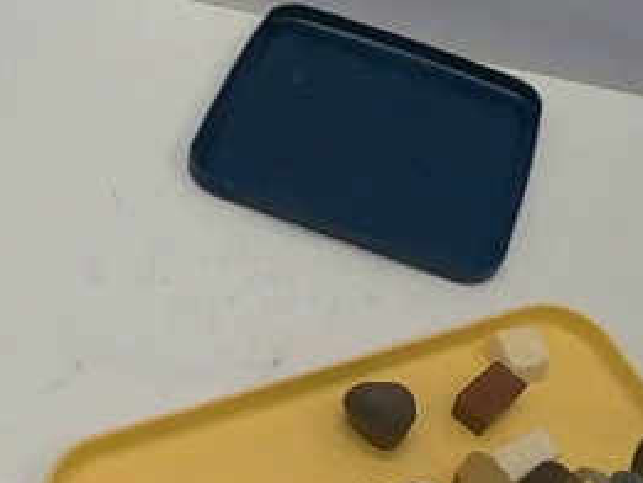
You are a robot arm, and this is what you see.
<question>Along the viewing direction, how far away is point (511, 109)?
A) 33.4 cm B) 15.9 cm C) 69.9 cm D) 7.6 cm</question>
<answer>C</answer>
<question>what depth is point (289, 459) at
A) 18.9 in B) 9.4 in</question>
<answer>A</answer>
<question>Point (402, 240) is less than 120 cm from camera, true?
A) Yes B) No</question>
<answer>A</answer>
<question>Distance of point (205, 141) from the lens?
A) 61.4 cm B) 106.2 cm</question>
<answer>A</answer>
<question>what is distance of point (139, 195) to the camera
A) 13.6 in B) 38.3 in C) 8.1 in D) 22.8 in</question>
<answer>D</answer>
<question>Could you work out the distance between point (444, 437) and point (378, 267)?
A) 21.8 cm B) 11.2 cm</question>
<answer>B</answer>
